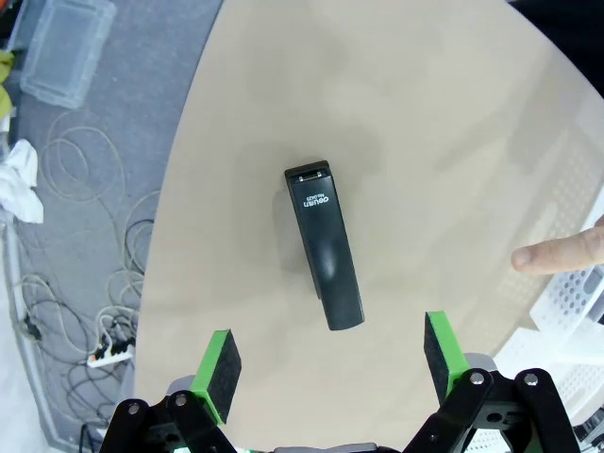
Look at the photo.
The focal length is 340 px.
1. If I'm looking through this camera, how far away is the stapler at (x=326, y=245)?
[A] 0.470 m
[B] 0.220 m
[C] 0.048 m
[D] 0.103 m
[B]
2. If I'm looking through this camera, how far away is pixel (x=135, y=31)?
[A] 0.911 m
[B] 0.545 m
[A]
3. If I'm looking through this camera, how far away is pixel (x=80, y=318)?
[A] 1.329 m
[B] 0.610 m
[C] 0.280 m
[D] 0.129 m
[A]
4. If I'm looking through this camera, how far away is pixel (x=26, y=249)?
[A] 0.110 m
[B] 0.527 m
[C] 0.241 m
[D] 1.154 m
[D]
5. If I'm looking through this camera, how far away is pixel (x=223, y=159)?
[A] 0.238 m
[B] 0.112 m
[A]
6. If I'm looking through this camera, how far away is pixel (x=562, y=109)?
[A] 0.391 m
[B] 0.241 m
[B]
